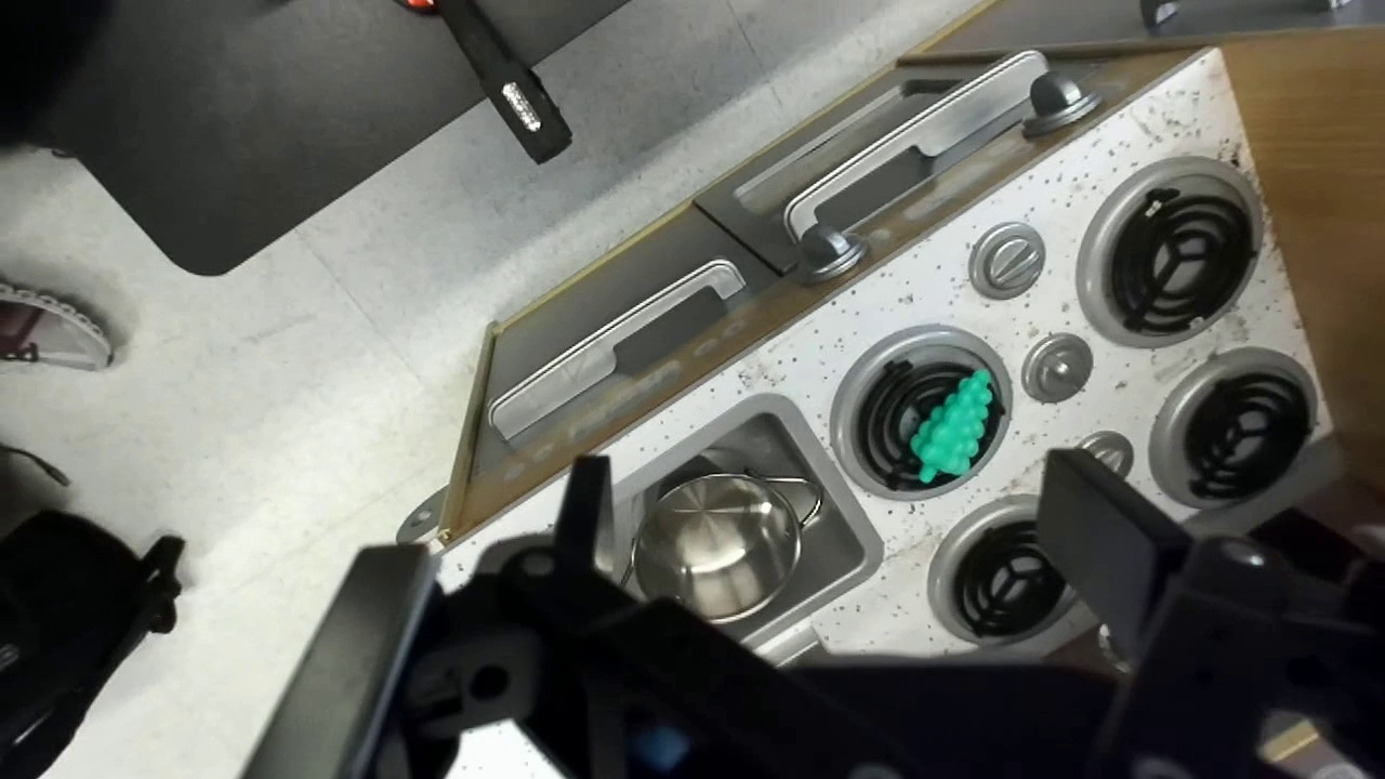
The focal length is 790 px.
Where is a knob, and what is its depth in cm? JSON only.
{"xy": [1007, 261], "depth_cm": 54.1}
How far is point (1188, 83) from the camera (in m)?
0.50
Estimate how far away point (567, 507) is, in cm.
13.3
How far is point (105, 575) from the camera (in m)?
1.04
